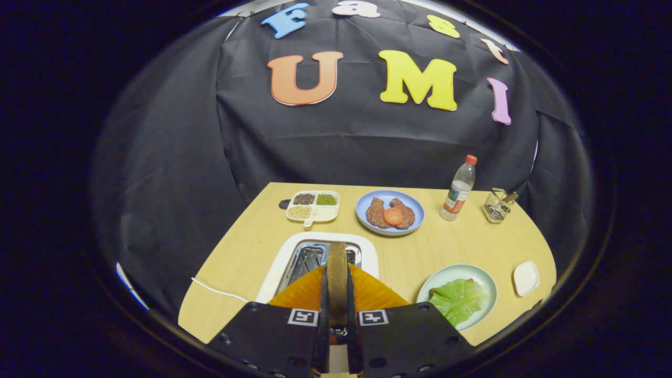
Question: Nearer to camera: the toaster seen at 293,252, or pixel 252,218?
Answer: The toaster seen at 293,252

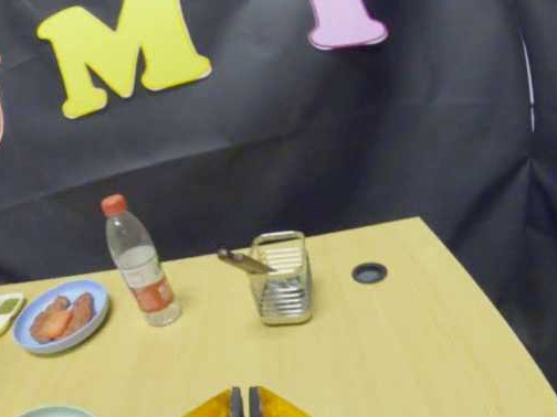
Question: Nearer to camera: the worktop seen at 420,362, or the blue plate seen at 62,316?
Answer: The worktop

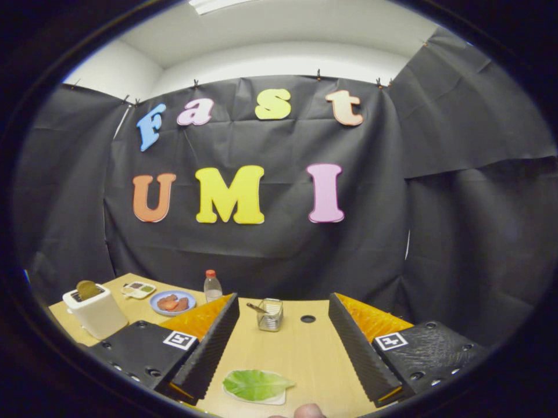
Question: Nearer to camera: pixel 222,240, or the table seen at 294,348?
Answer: The table seen at 294,348

